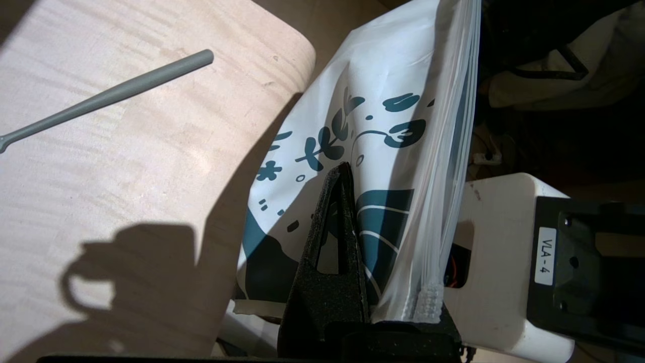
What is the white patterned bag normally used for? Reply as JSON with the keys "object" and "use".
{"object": "bag", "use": "holding and carrying things"}

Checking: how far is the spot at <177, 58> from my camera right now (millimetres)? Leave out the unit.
266

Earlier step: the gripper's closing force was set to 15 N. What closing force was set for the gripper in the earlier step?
The closing force was set to 15 N.

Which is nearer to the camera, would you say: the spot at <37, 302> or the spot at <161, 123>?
spot at <37, 302>

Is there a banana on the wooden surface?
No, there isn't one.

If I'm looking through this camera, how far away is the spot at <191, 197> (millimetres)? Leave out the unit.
256

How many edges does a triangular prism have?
A triangular prism has nine edges.

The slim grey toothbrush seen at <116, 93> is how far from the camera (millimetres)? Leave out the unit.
235

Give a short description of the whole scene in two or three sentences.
A black gripper is at a white plastic bag with dark teal plant-like designs, beside a pale wooden surface. A slim grey handle lies on the surface, and a dark shadow falls across it. The background on the right is dark and cluttered.

